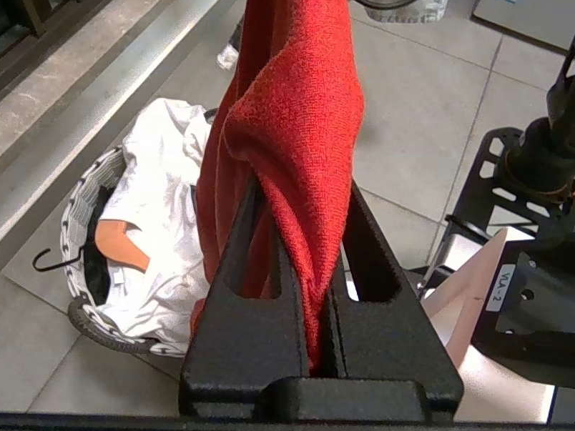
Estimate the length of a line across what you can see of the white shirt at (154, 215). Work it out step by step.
Actual size ~ 40.4 cm
Edge pixels: (153, 337), (156, 99)
Size in the image = sqrt((156 - 153)**2 + (337 - 99)**2) = 238 px
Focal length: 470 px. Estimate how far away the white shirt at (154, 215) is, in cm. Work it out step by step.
Depth = focal length * actual size / size in the image = 470 * 40.4 / 238 = 79.8 cm
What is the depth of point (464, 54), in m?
1.496
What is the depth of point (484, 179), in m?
0.668
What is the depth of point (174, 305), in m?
0.690
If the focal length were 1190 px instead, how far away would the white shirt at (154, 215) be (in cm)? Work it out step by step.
Depth = focal length * actual size / size in the image = 1190 * 40.4 / 238 = 202.0 cm
